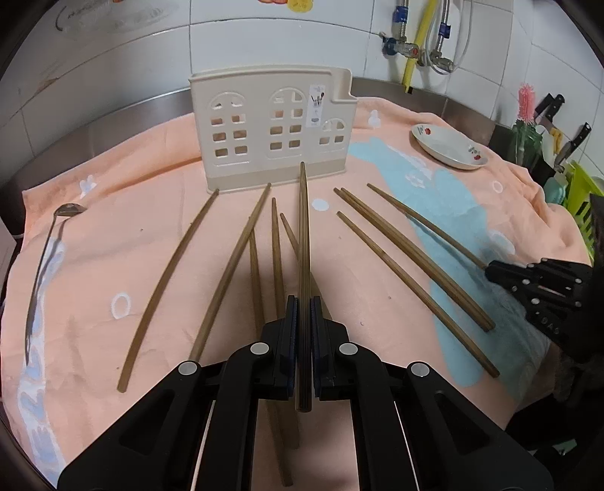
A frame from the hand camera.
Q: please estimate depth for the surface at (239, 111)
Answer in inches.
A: 7.9 in.
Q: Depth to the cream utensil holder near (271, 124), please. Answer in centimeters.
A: 22.2 cm.
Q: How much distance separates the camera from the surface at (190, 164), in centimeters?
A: 30.6 cm.
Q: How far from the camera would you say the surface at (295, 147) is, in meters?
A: 0.255 m.
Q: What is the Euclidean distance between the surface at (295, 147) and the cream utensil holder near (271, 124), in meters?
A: 0.044 m.
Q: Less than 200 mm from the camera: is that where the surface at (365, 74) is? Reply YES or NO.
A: NO.
